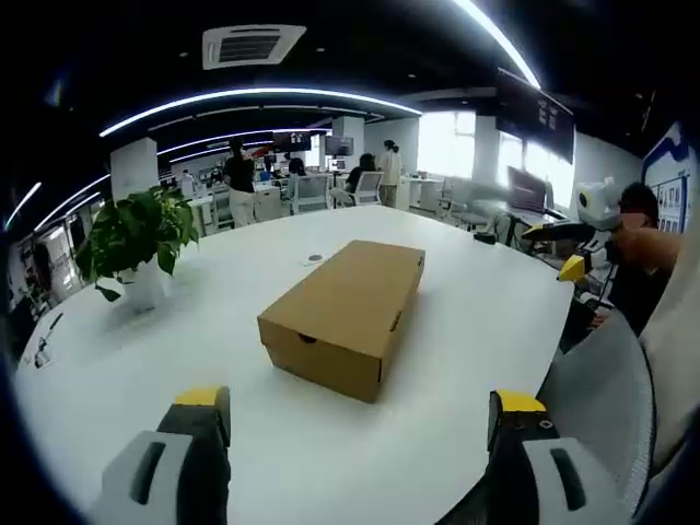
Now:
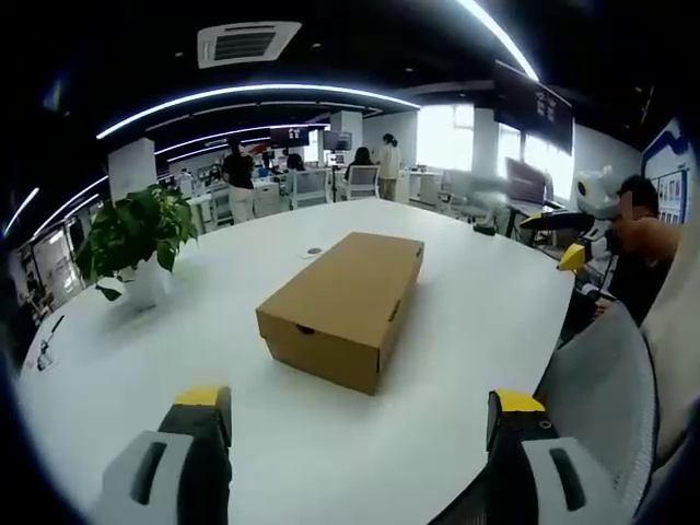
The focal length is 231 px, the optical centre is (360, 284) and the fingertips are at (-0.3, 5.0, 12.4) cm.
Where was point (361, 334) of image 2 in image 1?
[362, 344]
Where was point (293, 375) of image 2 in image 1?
[294, 382]
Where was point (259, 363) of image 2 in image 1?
[260, 368]
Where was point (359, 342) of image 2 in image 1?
[359, 352]
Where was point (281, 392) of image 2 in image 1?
[281, 397]
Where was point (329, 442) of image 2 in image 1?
[329, 450]
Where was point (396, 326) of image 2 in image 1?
[397, 336]
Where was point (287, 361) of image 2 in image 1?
[287, 368]
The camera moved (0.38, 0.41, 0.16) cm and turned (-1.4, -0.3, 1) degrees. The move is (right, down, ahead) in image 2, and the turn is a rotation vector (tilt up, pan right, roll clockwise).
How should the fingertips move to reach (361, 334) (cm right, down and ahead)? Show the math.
Match in image 1: (362, 344)
Lens distortion: small
Without the rotation = (362, 344) rotated by (1.4, 0.3, -1) degrees = (364, 338)
Disparity in y = 338 - 334 = 4 px, too small to triangulate
Estimated depth ≈ 22.3 cm
Right of the camera = (x - centre x) × depth / focal length = (361 - 360) × 22.3 / 231 = 0.1 cm
Down from the camera = (y - centre y) × depth / focal length = (334 - 284) × 22.3 / 231 = 4.8 cm
From the fingertips = (right, down, depth) - fingertips = (0.1, 4.8, 22.3) - (-0.3, 5.0, 12.4) = (0.4, -0.2, 9.9) cm
Between the fingers? no
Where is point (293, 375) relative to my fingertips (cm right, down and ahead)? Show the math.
Match in image 1: (294, 382)
Lens distortion: small
Without the rotation = (294, 382) rotated by (1.4, 0.3, -1) degrees = (298, 376)
Disparity in x = 298 - 293 = 5 px, too small to triangulate
Estimated depth ≈ 28.2 cm
Right of the camera ≈ -8.9 cm
Down from the camera ≈ 12.2 cm
From the fingertips = (right, down, depth) - fingertips = (-8.9, 12.2, 28.2) - (-0.3, 5.0, 12.4) = (-8.6, 7.2, 15.8) cm
Between the fingers? no
